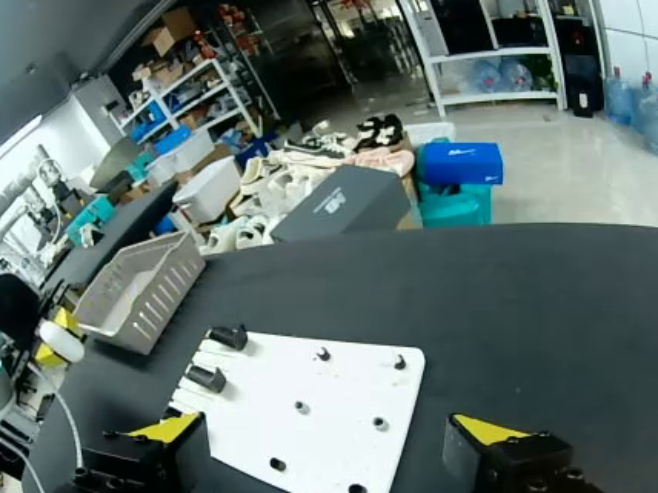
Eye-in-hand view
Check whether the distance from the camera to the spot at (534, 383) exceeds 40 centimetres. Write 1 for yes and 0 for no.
0

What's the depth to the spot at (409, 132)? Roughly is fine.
The depth is 164 centimetres.

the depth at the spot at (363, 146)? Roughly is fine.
The camera is 128 centimetres from the spot at (363, 146).

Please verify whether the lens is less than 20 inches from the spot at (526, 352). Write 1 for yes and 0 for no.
1

